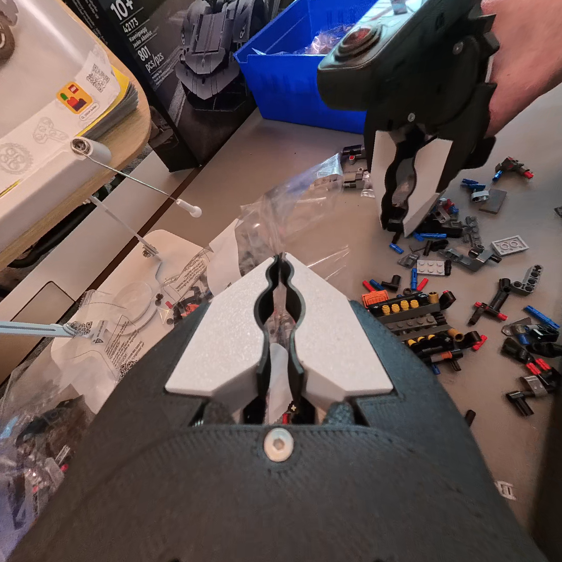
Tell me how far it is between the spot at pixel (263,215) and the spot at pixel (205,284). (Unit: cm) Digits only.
12.6
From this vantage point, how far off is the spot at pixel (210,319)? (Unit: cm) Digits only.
8.6
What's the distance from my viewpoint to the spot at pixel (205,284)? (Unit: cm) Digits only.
27.8
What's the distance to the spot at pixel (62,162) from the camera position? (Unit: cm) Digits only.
16.1
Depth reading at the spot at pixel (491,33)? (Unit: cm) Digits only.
13.8
